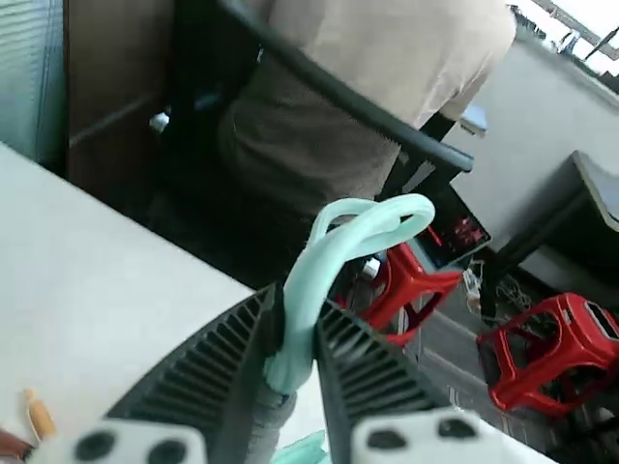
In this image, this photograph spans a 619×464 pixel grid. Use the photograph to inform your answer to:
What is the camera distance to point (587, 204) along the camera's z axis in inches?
72.82

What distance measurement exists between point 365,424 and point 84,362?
15.21 inches

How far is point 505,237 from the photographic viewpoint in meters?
2.146

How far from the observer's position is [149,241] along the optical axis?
514mm

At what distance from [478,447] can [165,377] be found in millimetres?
63

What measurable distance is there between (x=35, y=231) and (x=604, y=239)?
2.241 meters

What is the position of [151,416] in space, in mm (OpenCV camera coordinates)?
(-30, 37, 85)

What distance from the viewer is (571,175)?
1.914 meters

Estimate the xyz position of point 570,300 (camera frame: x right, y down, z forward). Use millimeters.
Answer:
(962, 271, 1595)

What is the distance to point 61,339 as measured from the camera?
15.72 inches

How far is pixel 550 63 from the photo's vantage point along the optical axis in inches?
67.46

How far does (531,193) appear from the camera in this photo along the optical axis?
2.002 m

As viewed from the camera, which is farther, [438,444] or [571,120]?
[571,120]

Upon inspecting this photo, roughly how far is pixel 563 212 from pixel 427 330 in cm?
79.3

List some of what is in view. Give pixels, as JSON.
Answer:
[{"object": "pouch", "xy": [334, 242]}, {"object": "dark chair", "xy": [290, 68]}]

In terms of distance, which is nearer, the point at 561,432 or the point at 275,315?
the point at 275,315

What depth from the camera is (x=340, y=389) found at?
0.312ft

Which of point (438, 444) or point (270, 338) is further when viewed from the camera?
point (270, 338)
